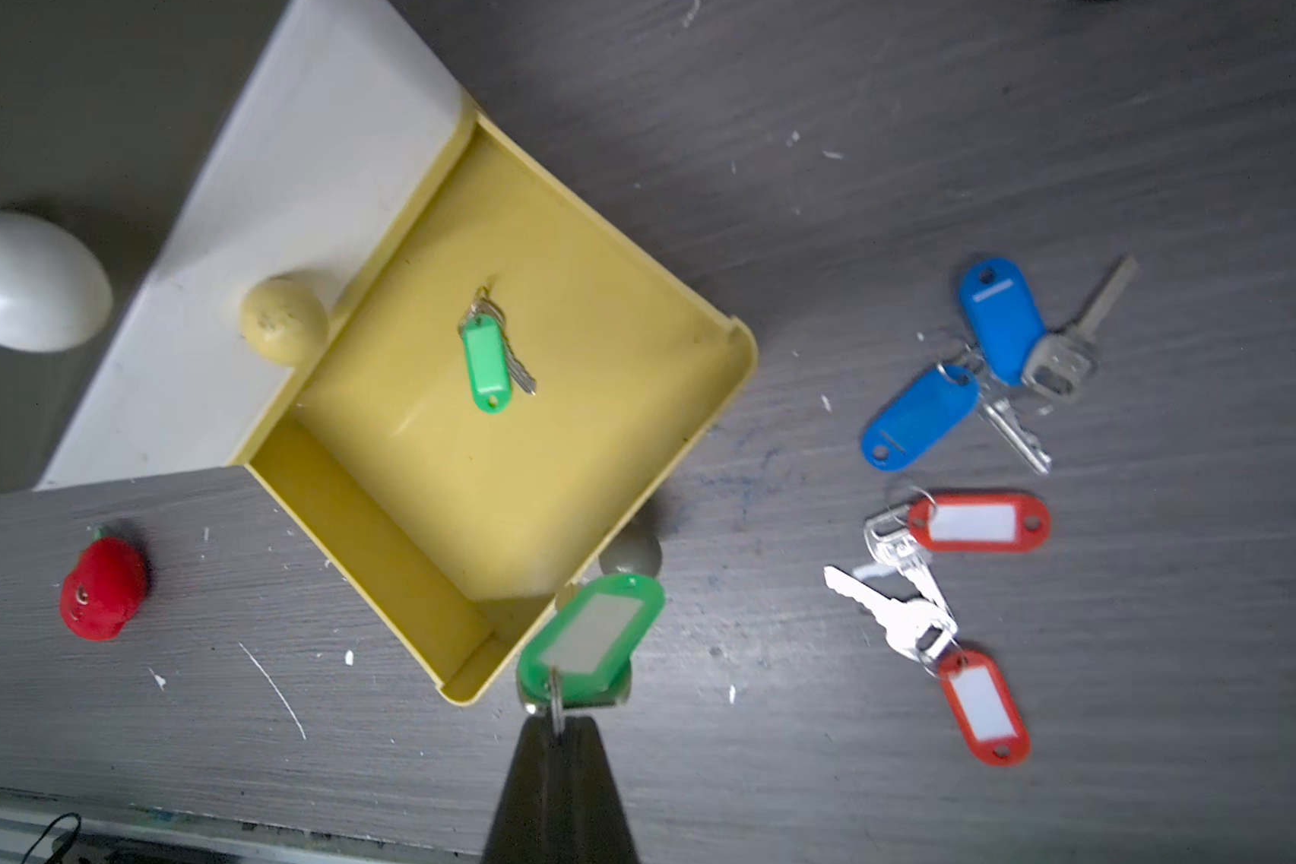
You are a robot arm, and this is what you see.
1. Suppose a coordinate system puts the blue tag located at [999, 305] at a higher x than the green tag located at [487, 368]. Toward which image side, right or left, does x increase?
Right.
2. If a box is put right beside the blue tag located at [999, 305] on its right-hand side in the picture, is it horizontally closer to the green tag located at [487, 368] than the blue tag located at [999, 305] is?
No.
